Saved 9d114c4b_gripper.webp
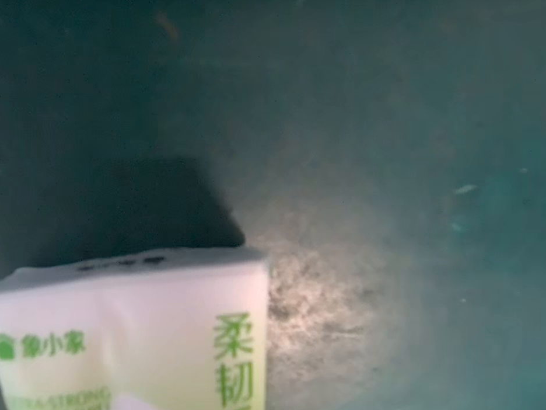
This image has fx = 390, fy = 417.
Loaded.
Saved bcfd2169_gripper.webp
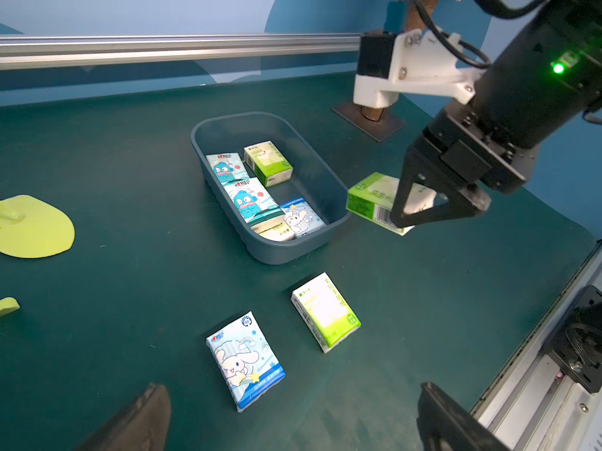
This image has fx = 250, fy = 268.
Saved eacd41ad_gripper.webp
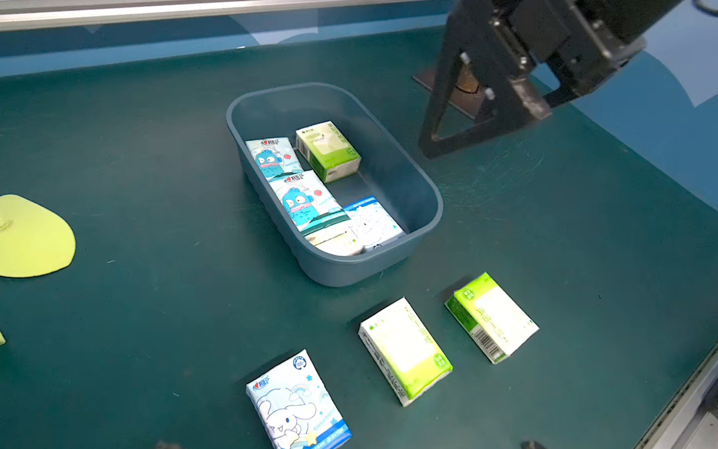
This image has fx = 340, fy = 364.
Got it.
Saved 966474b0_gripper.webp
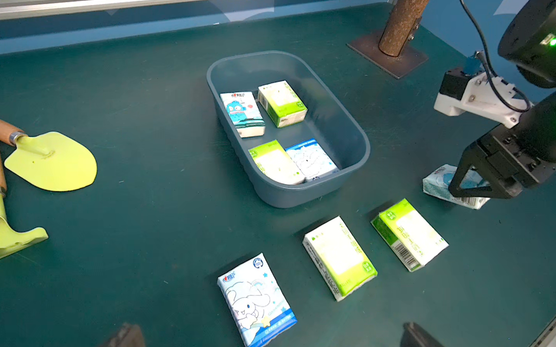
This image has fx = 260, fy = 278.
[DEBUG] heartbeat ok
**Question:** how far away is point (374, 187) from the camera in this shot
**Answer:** around 374mm

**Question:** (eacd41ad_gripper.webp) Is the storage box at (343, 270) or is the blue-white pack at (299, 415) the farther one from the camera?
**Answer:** the storage box

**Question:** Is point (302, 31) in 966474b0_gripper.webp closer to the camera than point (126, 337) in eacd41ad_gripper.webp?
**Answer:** no

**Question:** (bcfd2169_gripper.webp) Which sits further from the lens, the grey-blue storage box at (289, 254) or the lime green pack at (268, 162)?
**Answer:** the lime green pack

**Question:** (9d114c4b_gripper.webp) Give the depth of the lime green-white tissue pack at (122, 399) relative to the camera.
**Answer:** around 63mm

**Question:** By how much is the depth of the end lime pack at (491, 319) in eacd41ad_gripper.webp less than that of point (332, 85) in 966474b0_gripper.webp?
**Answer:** 178mm

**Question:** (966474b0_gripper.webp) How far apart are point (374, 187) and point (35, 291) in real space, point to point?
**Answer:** around 405mm

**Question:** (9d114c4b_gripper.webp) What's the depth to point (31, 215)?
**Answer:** around 76mm

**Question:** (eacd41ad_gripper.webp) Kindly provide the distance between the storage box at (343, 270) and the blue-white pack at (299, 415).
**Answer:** around 115mm

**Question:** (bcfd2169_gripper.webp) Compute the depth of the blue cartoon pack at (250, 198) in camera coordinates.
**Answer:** around 332mm

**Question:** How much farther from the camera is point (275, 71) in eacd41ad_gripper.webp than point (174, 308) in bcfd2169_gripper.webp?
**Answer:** 261mm

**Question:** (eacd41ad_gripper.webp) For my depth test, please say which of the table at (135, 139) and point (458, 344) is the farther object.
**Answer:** the table at (135, 139)

